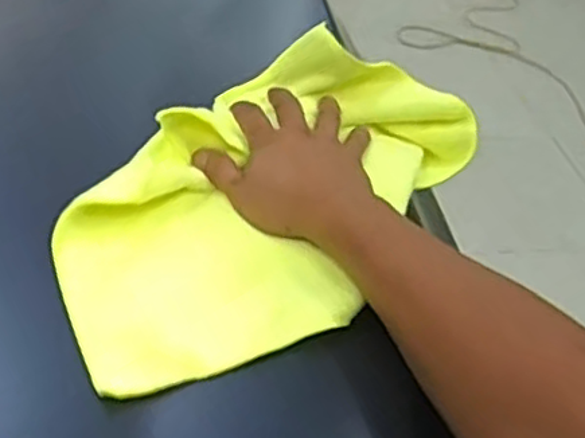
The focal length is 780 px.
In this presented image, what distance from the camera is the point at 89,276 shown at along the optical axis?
50.4cm

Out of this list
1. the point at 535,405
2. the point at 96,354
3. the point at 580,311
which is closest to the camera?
the point at 535,405

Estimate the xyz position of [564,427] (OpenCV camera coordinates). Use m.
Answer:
(0.127, 0.098, 0.373)

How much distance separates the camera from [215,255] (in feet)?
1.76

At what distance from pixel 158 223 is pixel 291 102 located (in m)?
0.16

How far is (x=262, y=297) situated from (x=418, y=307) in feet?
0.37

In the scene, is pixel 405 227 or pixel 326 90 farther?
pixel 326 90

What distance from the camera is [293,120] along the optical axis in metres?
0.60

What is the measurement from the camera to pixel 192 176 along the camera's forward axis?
1.901ft

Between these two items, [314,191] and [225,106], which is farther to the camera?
[225,106]

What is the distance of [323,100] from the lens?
664 mm

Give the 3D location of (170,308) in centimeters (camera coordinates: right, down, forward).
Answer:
(-7.9, 5.8, 50.6)

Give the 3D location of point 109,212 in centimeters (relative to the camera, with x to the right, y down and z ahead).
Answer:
(-12.6, -0.4, 53.7)

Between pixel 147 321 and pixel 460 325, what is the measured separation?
7.69 inches

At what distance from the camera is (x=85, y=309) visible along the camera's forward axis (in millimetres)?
489

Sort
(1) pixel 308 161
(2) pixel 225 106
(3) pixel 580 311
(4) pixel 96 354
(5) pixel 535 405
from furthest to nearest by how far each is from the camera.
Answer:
(3) pixel 580 311, (2) pixel 225 106, (1) pixel 308 161, (4) pixel 96 354, (5) pixel 535 405

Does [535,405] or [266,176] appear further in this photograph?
[266,176]

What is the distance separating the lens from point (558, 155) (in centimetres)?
282.6

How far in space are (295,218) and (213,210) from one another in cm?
6.6

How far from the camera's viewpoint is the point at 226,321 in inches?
19.99

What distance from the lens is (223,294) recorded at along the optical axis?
0.52 meters

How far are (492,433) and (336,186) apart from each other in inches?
7.34

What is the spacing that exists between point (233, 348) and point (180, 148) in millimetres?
172
